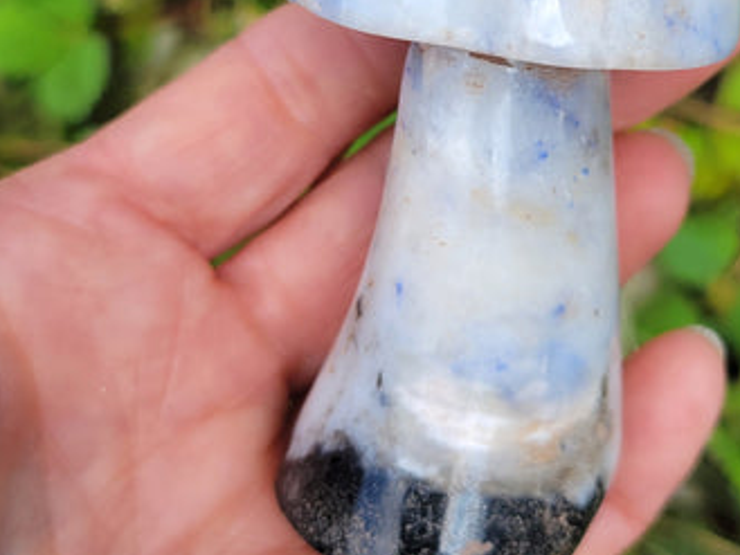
[request] Along the viewing direction, how far away is the mushroom stem in centimetres?
[reply] About 18.6 cm.
[request] How far apart, point to point, are the dark base of mushroom at <426, 524> and the mushroom stem at <473, 338> in centimetres?
[reply] About 2.1 cm.
